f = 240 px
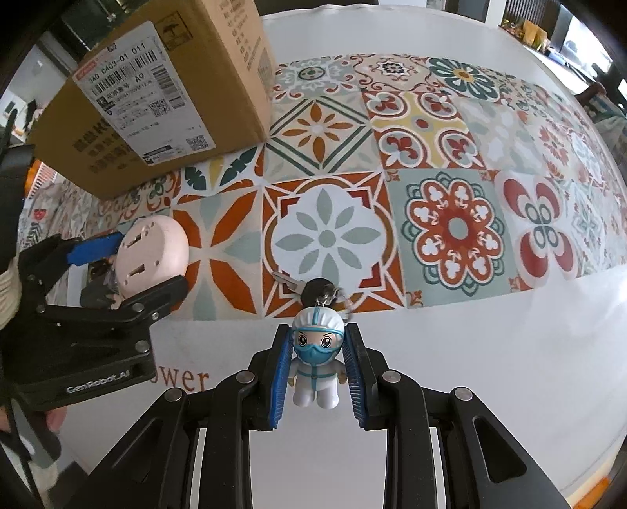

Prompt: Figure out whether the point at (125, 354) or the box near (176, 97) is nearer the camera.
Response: The point at (125, 354).

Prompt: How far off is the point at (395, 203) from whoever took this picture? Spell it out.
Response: Sixteen centimetres.

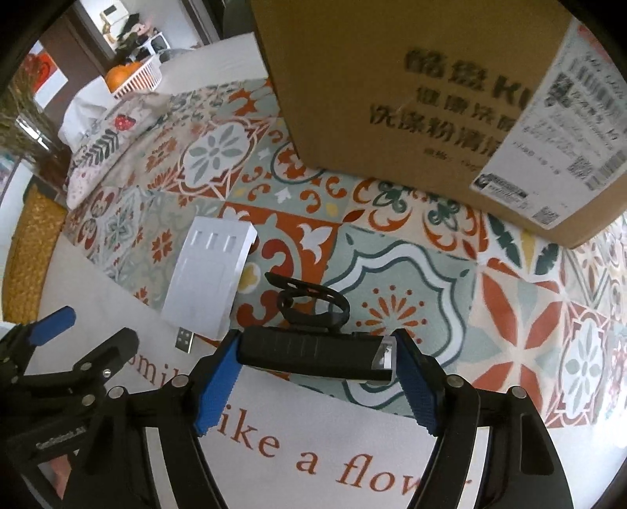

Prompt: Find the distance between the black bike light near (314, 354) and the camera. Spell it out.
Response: Ten centimetres.

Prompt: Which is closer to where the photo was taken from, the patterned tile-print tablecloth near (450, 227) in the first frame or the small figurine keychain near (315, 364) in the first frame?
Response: The small figurine keychain.

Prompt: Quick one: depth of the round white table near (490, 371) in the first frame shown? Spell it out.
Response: Twelve centimetres.

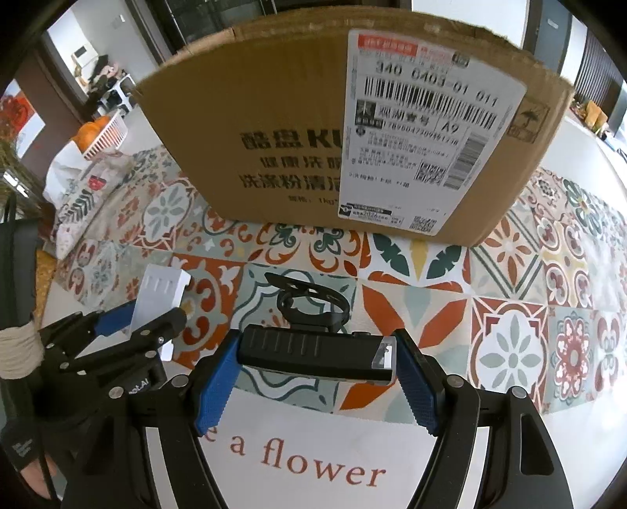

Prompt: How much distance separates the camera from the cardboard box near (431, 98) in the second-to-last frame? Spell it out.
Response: Eight centimetres.

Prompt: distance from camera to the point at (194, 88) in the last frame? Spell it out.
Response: Eight centimetres.

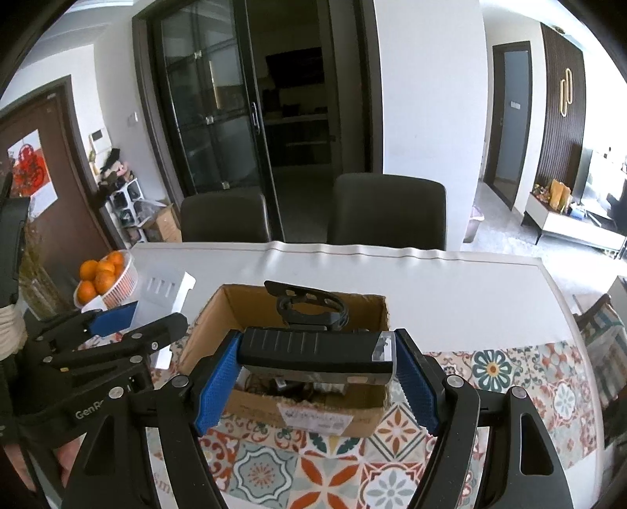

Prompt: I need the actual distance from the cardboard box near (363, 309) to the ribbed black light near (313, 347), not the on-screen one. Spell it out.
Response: Twenty-one centimetres.

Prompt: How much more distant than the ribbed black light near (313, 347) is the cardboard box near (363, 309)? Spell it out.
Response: Twenty centimetres.

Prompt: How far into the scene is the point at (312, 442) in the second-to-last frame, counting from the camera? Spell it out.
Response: Fourteen centimetres.

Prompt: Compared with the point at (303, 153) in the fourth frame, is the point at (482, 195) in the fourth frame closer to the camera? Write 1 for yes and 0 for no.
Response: 1

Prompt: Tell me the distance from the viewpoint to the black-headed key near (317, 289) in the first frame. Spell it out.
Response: Fourteen centimetres.

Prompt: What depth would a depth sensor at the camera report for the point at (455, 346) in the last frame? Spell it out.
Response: Thirty-eight centimetres.

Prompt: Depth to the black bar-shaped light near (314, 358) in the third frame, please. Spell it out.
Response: Ten centimetres.

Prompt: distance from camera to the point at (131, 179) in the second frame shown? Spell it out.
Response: Twenty-two centimetres.

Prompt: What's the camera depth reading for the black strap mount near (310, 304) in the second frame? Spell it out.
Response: Fourteen centimetres.

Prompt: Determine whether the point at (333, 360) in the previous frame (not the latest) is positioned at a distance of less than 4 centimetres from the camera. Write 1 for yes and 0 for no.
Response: 0

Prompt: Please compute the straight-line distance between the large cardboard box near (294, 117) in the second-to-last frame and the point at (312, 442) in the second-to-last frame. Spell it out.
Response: Twenty centimetres.

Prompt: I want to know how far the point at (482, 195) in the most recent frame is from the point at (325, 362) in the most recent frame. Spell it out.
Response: Three hundred thirty-three centimetres.

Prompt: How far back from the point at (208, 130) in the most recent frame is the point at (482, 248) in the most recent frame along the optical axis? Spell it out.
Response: Thirty-five centimetres.

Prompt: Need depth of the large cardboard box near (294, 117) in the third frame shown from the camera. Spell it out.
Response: Ten centimetres.

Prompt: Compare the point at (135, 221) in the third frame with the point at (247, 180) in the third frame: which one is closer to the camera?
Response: The point at (247, 180) in the third frame.

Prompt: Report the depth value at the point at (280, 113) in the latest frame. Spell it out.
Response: Two hundred seventy-seven centimetres.

